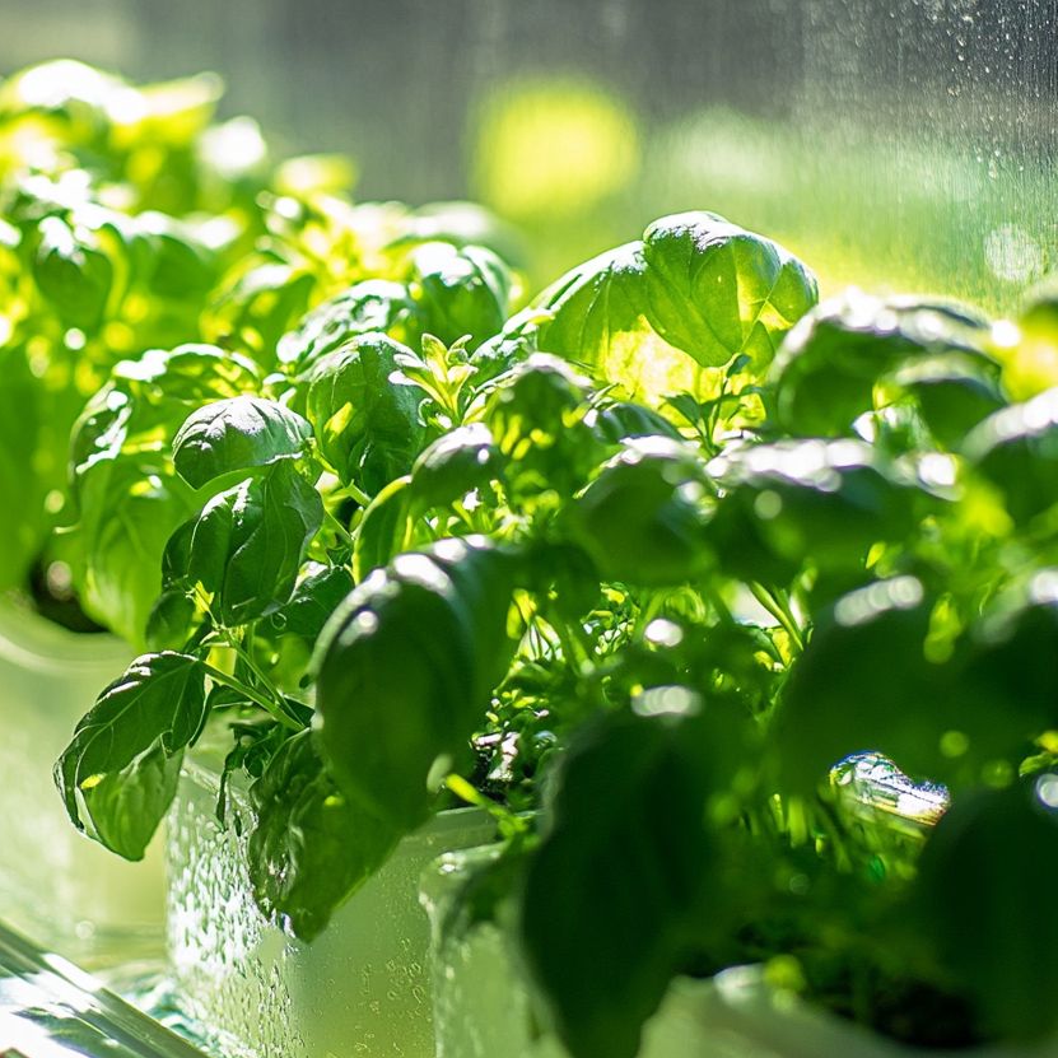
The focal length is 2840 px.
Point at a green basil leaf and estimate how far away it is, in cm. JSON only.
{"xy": [624, 870], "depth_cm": 56.5}
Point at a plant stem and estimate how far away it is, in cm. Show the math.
Position in the image: (252, 694)
Opposite edges: (205, 661), (304, 728)
Span in pixels = sqrt((304 - 205)^2 + (728 - 661)^2) = 120 px
Real span: about 2.9 cm
Distance from the camera = focal length * real span / span in pixels = 2840 * 2.9 / 120 = 68.6 cm
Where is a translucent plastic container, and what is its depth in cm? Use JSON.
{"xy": [316, 987], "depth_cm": 71.6}
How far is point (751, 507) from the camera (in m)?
0.58
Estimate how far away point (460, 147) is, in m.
1.05
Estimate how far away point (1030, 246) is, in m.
0.79
